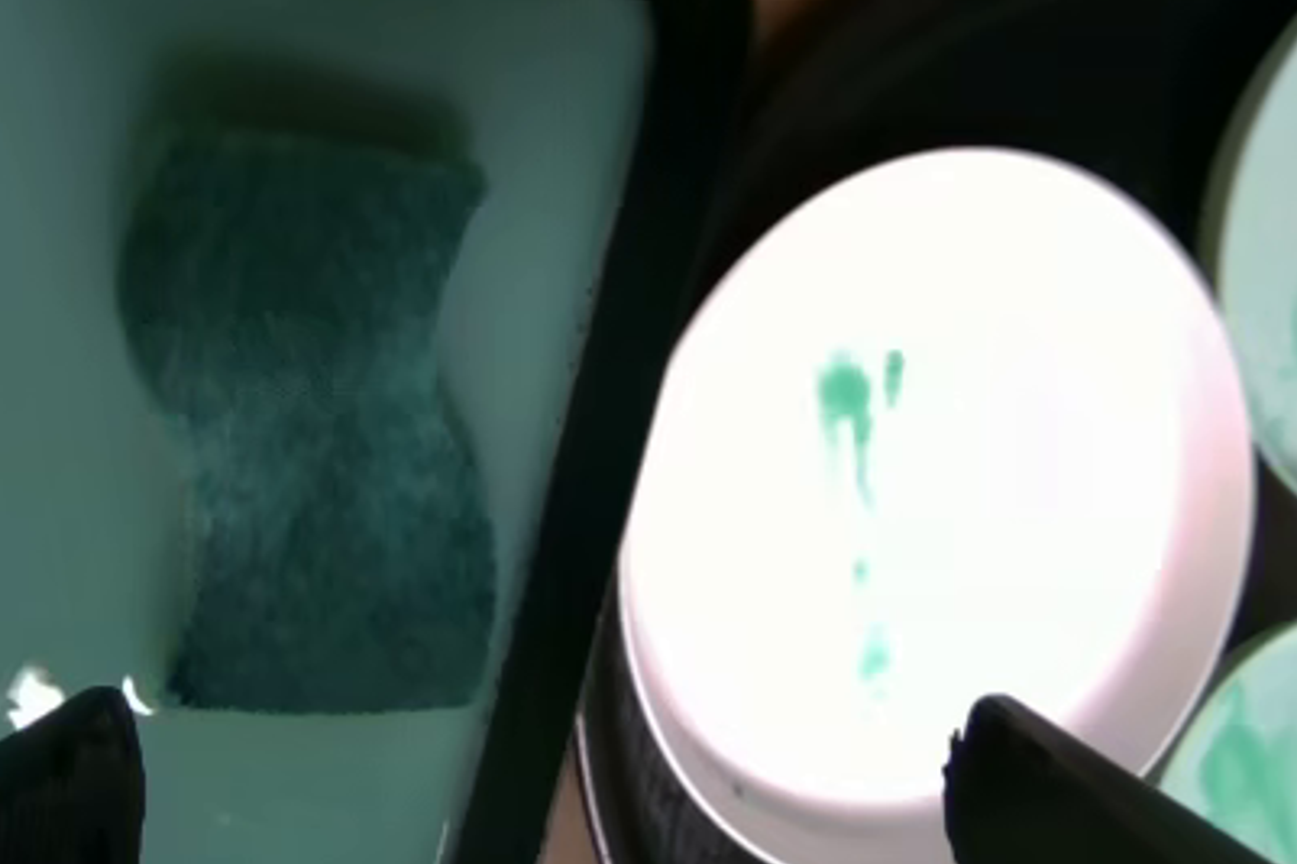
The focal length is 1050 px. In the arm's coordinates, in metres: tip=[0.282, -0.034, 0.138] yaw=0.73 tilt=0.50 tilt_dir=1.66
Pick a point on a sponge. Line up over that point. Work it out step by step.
Sponge: pixel (308, 425)
Going straight down, the gripper lands at: (355, 513)
Offset right in the image ≈ -0.008 m
Offset up in the image ≈ 0.018 m
Image right, in the arm's axes = (cos(yaw), sin(yaw)) = (cos(0.73), sin(0.73)) = (0.745, 0.667)
Image up, in the arm's axes = (-sin(yaw), cos(yaw)) = (-0.667, 0.745)
Move = offset right * image right + offset up * image up = -0.008 * (0.745, 0.667) + 0.018 * (-0.667, 0.745) = (-0.018, 0.008) m
Goal = tip + move = (0.282, -0.034) + (-0.018, 0.008) = (0.264, -0.026) m
Length of the move = sqrt((-0.018)^2 + 0.008^2) = 0.01970 m
Lined up before moving (within 0.02 m)? 0.01970 < 0.02, so yes
